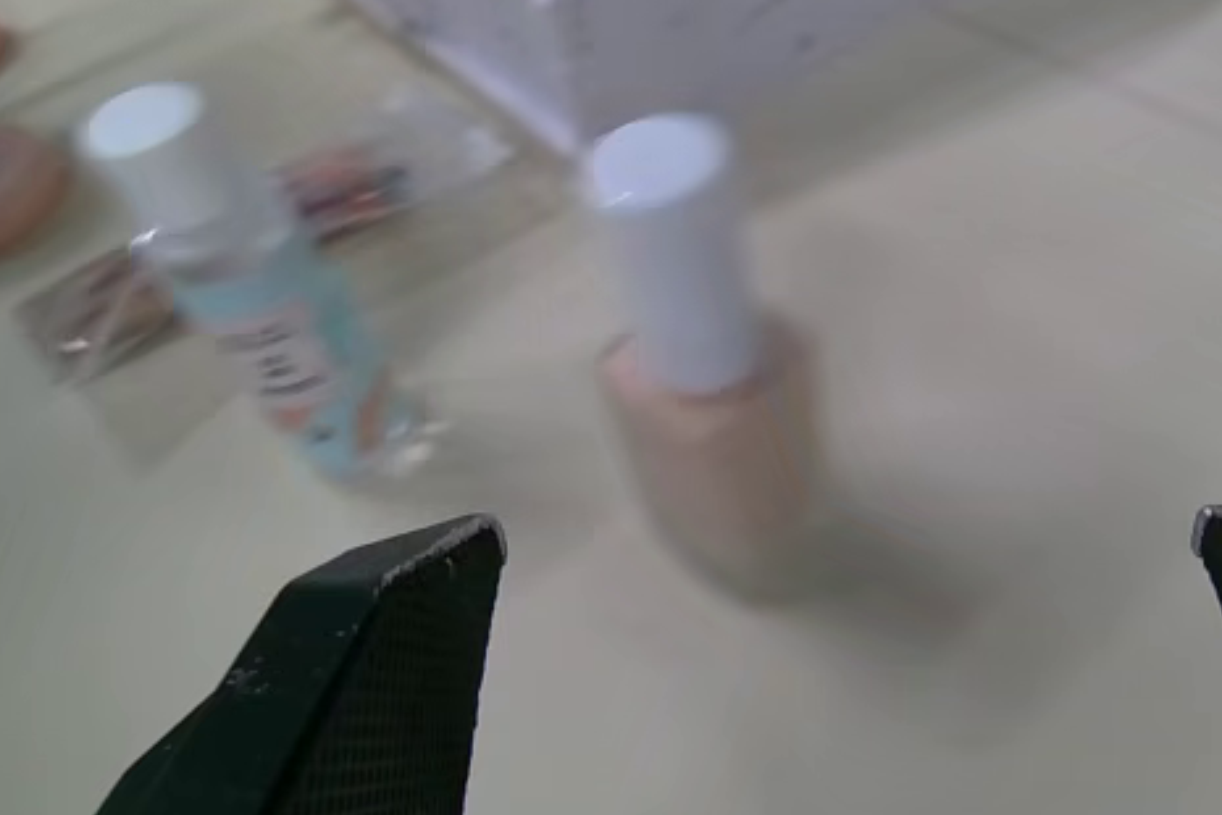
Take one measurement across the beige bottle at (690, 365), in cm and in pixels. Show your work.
True size ≈ 3.6 cm
Endpoints: (605, 395), (791, 331)
Size in pixels = √((791 − 605)² + (395 − 331)²) = 197 px
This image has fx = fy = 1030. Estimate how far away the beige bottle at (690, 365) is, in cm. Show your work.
Depth = focal length × true size / size in pixels = 1030 × 3.6 / 197 = 18.8 cm
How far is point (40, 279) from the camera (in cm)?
32.3
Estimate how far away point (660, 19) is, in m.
0.294
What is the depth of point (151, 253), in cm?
20.3
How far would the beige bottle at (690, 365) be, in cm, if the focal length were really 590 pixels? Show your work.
Depth = focal length × true size / size in pixels = 590 × 3.6 / 197 = 10.8 cm
